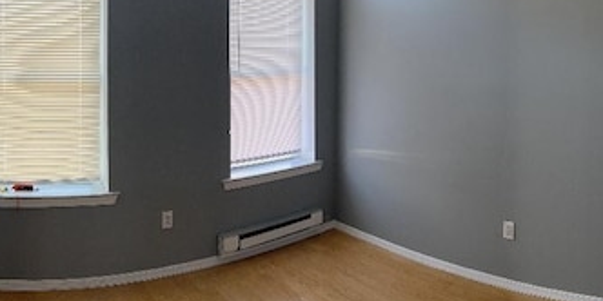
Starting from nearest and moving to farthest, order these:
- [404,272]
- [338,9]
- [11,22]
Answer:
[11,22] < [404,272] < [338,9]

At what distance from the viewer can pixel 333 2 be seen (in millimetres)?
3454

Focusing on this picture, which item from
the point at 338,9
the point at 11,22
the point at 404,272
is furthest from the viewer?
the point at 338,9

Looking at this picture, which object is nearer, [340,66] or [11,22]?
[11,22]

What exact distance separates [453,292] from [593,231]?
0.65 metres

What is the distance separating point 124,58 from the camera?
8.44ft

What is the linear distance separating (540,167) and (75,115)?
7.03ft

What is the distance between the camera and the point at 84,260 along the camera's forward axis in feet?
8.44

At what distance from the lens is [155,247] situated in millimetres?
2736

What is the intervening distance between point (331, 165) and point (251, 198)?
26.8 inches

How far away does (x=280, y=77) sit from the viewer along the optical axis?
3304 mm

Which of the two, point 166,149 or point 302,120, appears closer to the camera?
point 166,149

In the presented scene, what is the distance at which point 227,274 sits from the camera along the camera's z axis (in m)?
2.78

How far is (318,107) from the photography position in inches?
137

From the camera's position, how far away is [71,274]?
8.36ft

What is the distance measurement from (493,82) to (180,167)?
156 centimetres

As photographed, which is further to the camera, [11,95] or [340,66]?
[340,66]

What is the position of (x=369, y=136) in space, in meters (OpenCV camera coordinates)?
(0.39, -0.08, 3.38)

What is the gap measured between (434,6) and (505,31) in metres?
0.41

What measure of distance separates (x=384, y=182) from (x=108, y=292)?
5.36 feet

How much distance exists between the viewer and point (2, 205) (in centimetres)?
245

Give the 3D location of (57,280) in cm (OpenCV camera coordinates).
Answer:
(-113, 60, 252)

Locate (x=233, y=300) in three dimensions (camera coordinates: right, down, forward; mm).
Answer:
(-304, 660, 2465)
